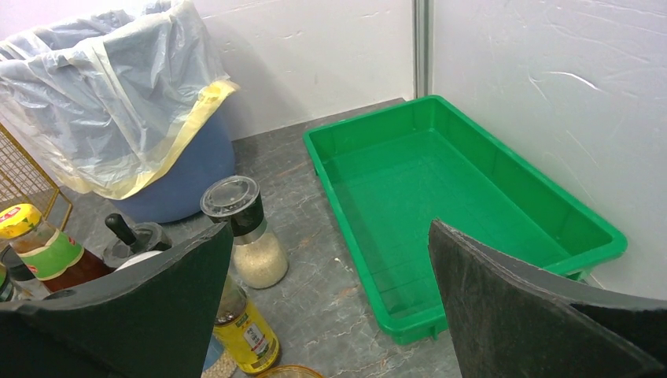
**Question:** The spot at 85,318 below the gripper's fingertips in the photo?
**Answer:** yes

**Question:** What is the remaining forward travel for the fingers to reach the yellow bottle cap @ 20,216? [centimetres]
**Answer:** 8 cm

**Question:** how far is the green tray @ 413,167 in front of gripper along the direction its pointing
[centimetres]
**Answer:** 29 cm

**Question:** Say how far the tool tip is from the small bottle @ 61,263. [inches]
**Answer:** 12 in

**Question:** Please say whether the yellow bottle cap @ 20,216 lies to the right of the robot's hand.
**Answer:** no

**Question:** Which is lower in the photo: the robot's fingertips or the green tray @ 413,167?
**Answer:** the robot's fingertips

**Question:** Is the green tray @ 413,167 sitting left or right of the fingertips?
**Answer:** right

